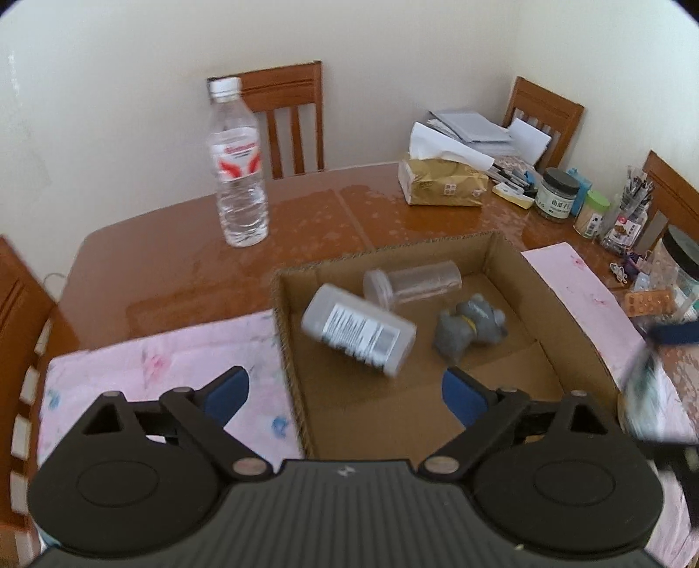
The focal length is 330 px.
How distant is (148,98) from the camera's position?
0.79 meters

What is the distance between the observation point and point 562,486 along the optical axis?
4.6 cm

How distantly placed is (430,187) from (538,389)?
328 mm

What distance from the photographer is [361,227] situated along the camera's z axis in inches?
17.78

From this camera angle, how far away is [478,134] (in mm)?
1018

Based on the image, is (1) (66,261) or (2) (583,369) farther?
(1) (66,261)

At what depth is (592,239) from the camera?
1.481ft

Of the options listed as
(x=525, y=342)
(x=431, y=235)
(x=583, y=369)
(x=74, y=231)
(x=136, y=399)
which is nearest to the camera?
(x=583, y=369)

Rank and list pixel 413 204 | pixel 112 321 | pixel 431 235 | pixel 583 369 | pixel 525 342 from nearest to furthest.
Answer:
pixel 583 369
pixel 525 342
pixel 112 321
pixel 431 235
pixel 413 204

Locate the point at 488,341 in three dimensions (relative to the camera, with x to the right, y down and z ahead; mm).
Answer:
(132, 44, 280)

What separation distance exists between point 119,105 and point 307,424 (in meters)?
1.15

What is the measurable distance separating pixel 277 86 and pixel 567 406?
112.3 cm

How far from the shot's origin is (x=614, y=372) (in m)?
0.28

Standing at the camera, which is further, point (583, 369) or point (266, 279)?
point (266, 279)

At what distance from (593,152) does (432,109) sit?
27.29 inches

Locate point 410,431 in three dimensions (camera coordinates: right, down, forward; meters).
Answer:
(0.052, 0.112, 0.244)

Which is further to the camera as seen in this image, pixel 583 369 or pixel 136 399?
pixel 136 399

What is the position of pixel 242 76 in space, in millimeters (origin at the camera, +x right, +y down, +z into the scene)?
(-329, -694, 833)

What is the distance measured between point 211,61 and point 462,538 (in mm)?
1179

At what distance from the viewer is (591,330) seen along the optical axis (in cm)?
32.1

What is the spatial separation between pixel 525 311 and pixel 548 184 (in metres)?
0.29

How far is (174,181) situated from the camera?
103.6 cm

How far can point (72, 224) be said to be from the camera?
94.6 cm
